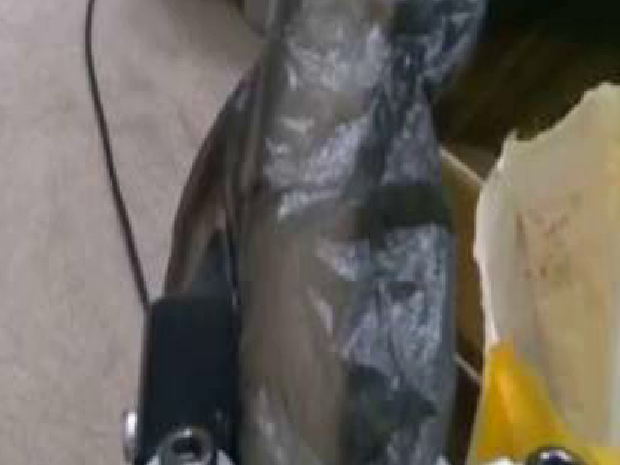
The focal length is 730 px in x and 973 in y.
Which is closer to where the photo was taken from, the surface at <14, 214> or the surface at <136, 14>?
The surface at <14, 214>, I think.
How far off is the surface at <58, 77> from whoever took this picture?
It's about 750 millimetres away.
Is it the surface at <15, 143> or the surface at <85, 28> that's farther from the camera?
The surface at <85, 28>, it's more distant.
